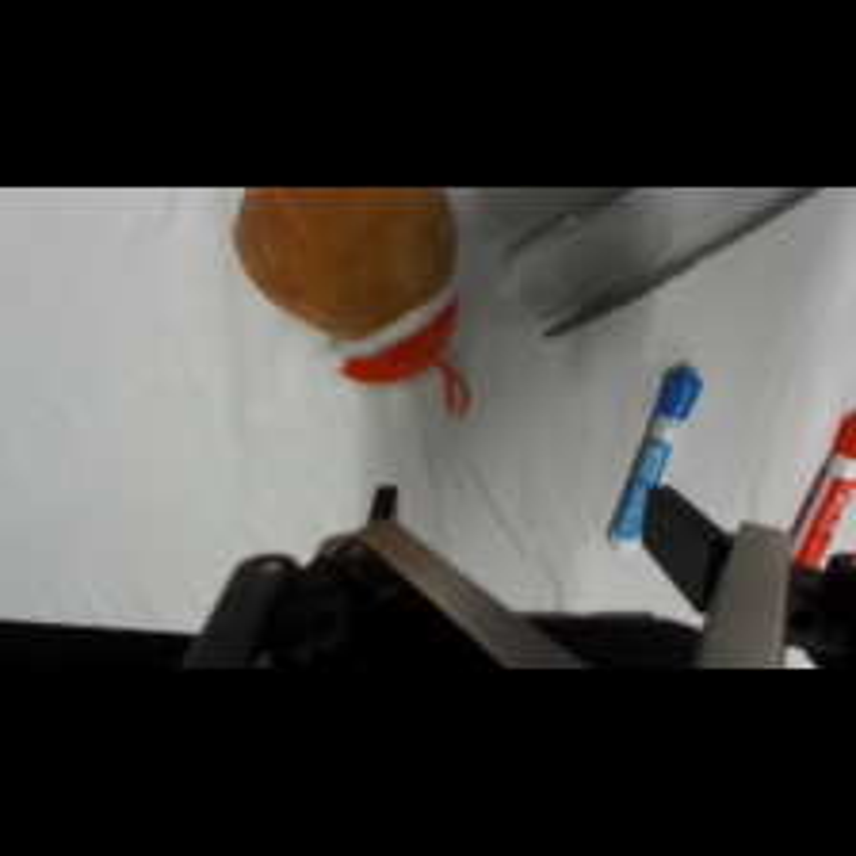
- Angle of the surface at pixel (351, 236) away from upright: 75 degrees
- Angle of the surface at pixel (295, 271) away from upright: 73 degrees
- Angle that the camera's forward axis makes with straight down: 19 degrees
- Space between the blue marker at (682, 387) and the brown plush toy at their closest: 11.2 cm
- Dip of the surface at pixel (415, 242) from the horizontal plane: 40 degrees
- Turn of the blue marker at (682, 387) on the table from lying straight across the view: 79 degrees
